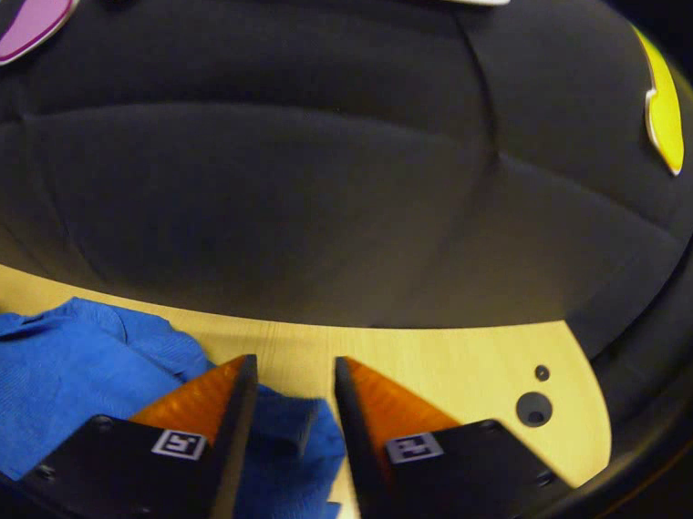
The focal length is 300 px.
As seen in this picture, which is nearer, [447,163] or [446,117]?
[446,117]

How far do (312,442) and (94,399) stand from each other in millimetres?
183

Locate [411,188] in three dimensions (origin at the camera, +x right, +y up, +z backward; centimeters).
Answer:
(4.2, 5.0, -17.5)

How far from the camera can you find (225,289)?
0.242 m

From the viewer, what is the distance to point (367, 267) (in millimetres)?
227

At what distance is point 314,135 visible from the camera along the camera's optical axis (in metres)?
0.146

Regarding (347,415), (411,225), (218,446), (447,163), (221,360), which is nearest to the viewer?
(218,446)

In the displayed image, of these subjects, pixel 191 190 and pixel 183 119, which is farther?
pixel 191 190

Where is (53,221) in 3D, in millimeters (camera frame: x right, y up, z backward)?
(-266, 38, -163)

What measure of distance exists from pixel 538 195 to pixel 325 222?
0.533 ft

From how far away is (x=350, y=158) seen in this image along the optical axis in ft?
0.520

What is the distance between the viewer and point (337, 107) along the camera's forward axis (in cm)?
13.5

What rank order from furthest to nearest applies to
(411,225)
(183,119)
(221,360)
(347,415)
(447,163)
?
1. (221,360)
2. (411,225)
3. (447,163)
4. (183,119)
5. (347,415)

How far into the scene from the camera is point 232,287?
0.240m

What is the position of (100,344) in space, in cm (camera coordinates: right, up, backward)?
(-21.8, -9.4, -18.5)

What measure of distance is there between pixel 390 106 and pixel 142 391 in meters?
0.284

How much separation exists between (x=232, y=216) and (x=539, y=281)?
0.296 meters

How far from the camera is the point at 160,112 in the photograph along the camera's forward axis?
0.121 m

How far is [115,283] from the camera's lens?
235mm

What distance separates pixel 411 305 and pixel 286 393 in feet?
0.474

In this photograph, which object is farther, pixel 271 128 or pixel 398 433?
pixel 271 128

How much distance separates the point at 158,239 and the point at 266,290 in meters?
0.105

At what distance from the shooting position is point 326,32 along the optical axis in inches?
4.00
